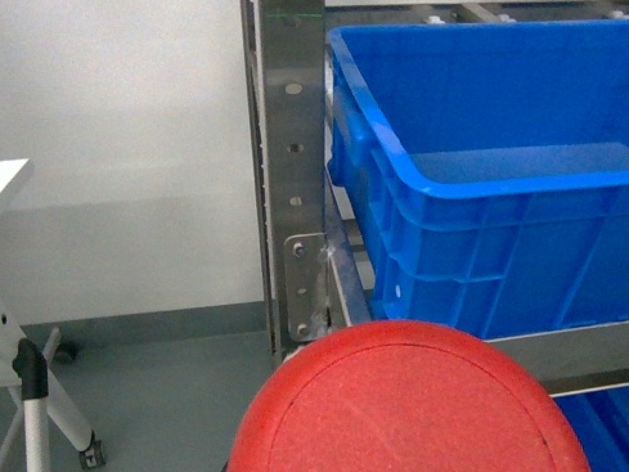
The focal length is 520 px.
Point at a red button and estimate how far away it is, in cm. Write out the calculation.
Location: (414, 455)
Edge pixels: (236, 439), (576, 439)
Size in pixels = 576 - 236 = 340 px
Actual size ≈ 4.6 cm
Depth = focal length · actual size / size in pixels = 520 · 4.6 / 340 = 7.0 cm
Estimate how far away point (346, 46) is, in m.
0.512
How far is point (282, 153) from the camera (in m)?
0.448
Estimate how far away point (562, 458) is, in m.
0.066
